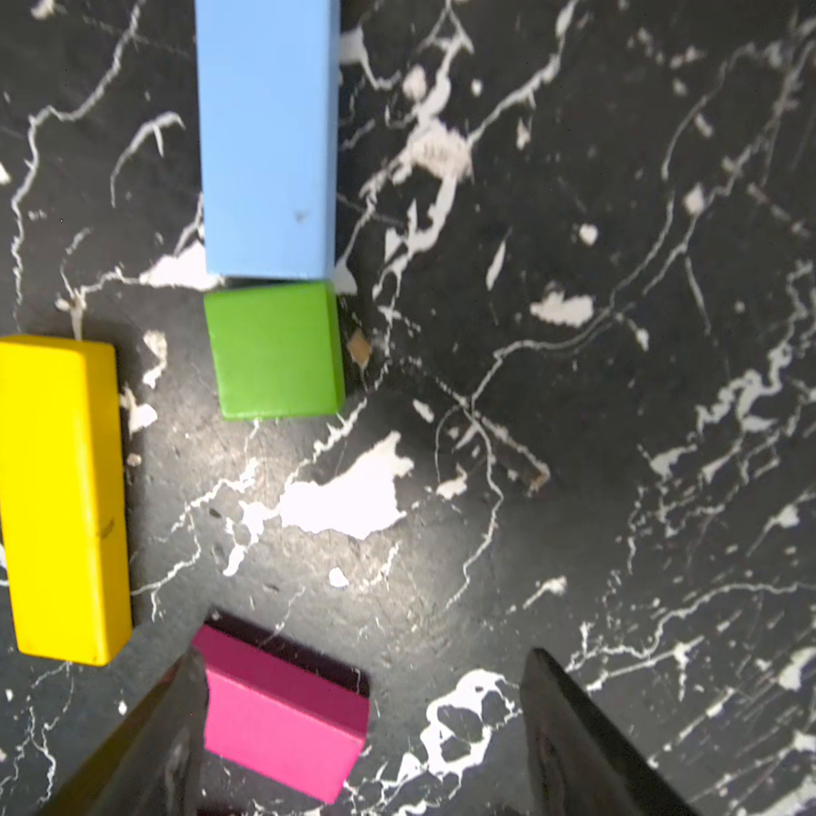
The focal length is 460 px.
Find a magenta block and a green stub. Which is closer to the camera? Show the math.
Magenta block: at (283, 714), depth ≈ 13.6 cm
Green stub: at (274, 349), depth ≈ 11.1 cm
Comparison: 11.1 < 13.6
Closer to the camera: green stub
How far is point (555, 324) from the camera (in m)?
0.12
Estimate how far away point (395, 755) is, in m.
0.15
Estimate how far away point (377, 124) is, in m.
0.11
